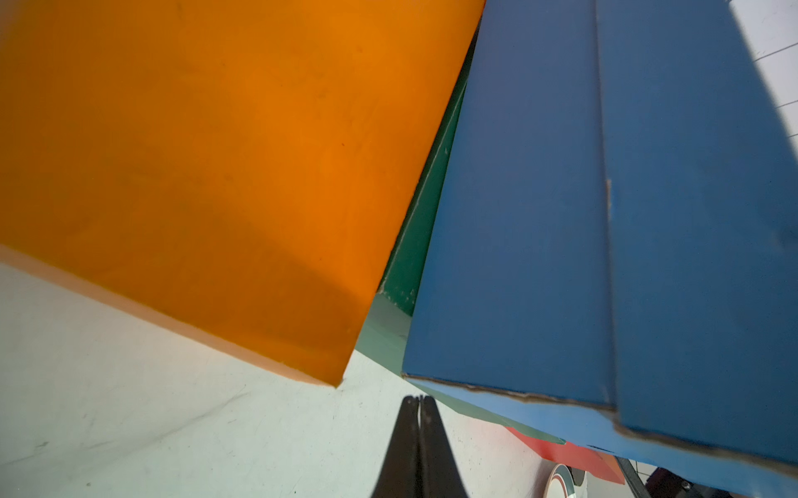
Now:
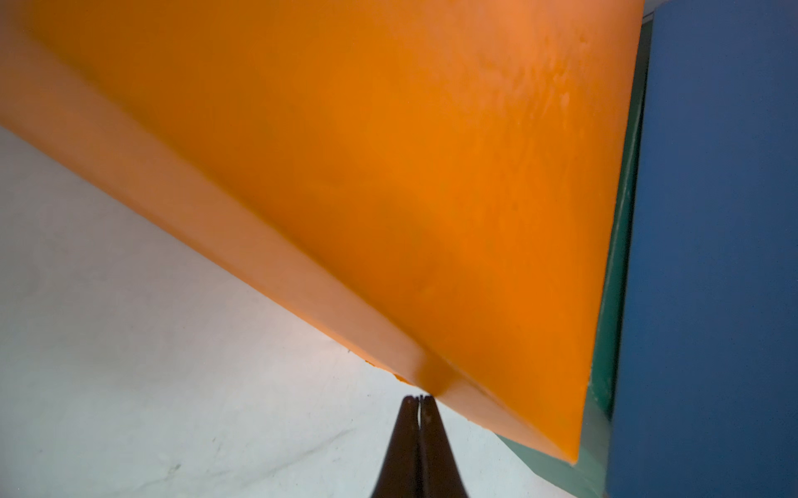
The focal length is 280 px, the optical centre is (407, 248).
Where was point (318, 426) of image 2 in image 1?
[208, 393]
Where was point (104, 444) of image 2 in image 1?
out of view
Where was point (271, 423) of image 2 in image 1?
[151, 395]
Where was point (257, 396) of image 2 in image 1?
[131, 373]
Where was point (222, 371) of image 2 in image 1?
[85, 354]
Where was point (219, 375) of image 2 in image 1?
[82, 358]
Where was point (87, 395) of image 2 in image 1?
out of view
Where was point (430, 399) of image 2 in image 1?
on the gripper
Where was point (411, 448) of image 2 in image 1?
on the gripper
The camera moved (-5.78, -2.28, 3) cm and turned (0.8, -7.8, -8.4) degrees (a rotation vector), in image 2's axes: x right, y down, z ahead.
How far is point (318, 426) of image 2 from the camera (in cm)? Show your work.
Match in image 1: (208, 393)
Lens distortion: small, but non-square pixels can throw off triangulation
Estimated depth ≈ 14.9 cm
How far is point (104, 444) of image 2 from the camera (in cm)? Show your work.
Match in image 1: out of view, so can't triangulate
Estimated depth ≈ 9.7 cm
